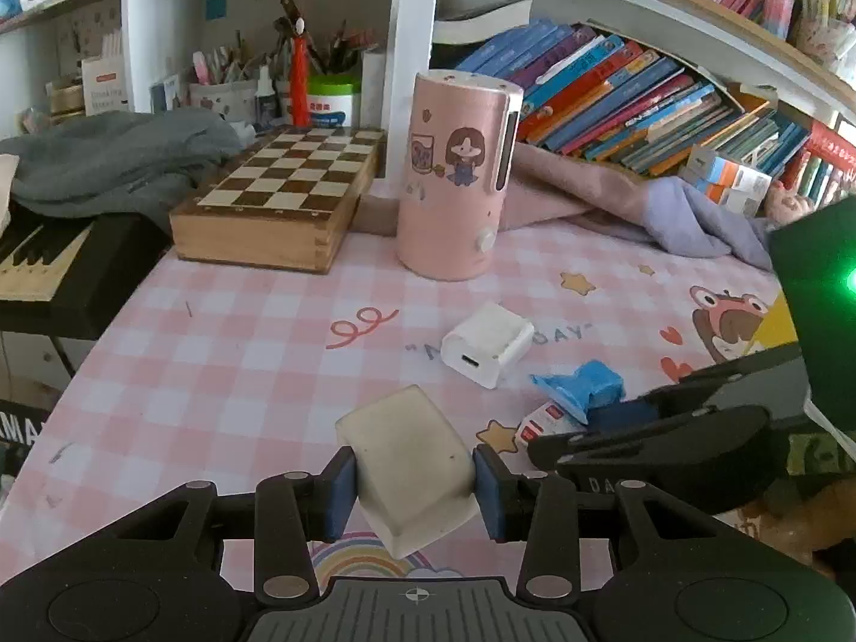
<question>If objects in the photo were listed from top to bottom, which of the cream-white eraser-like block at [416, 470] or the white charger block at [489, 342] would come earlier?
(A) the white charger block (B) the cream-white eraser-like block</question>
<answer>(A) the white charger block</answer>
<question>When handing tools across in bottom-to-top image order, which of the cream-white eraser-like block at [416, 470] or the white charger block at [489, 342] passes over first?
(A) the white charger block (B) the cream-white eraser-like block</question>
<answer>(B) the cream-white eraser-like block</answer>
